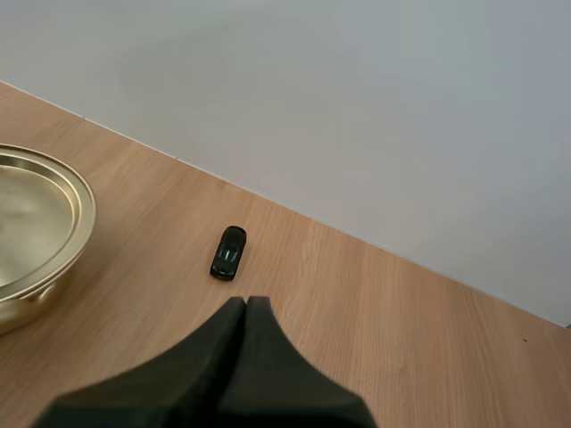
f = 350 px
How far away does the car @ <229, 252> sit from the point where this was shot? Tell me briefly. Roughly 0.375m.
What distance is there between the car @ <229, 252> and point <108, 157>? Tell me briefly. I get 0.210m.
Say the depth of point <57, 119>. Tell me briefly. The camera is 0.451m from point <57, 119>.
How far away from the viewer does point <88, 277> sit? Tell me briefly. I'd say 0.323m.
